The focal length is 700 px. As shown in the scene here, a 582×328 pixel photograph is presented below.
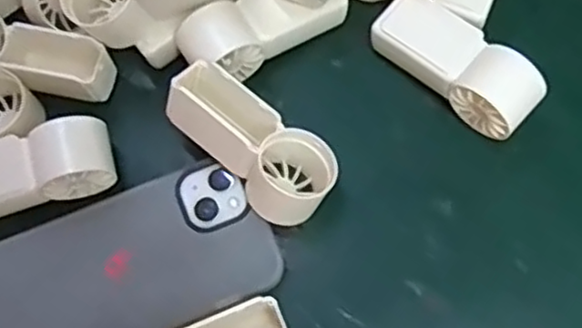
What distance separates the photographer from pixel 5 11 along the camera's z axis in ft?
1.319

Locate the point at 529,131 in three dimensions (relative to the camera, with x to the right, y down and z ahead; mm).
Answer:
(129, -17, 377)

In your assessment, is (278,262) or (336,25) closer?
(278,262)

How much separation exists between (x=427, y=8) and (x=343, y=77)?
0.060 metres

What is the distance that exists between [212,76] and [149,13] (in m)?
0.047

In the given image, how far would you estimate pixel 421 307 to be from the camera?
1.137 ft

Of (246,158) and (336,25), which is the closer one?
(246,158)

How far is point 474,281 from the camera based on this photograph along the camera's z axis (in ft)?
1.151

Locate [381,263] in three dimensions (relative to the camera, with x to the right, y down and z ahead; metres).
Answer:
(0.046, 0.051, 0.355)

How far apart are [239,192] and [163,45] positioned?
0.304 feet

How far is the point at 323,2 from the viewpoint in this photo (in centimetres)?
36.8

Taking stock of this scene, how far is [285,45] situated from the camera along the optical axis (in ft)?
1.275

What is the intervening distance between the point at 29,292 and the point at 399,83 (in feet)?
0.741

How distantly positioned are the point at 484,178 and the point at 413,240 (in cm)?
5.2

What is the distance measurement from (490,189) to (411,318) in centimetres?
8.1

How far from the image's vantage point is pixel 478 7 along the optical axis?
1.252 ft

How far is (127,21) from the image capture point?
14.21 inches

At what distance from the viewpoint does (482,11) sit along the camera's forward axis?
381 mm

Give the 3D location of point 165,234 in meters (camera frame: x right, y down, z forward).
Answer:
(-0.064, 0.036, 0.357)

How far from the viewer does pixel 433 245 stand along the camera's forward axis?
0.357m
